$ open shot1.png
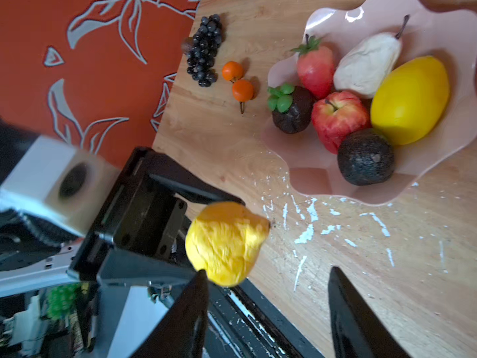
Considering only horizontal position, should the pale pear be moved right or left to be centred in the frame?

left

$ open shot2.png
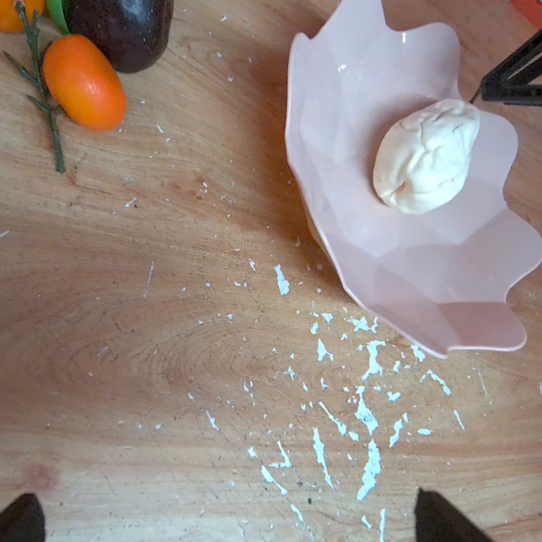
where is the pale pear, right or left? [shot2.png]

right

